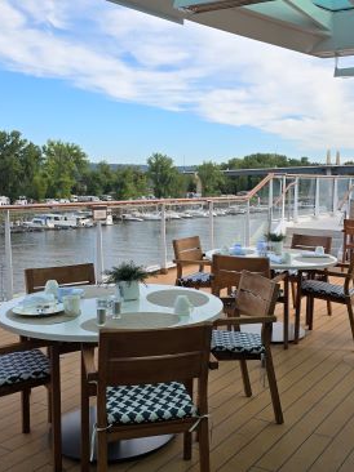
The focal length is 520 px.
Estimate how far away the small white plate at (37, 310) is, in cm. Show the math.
Opposite edges: (10, 310), (64, 308)
Actual span ≈ 25.6 cm
Span in the image = √((64 − 10)² + (310 − 308)²) = 54 px
Depth = focal length × actual span / span in the image = 520 × 25.6 / 54 = 246.5 cm
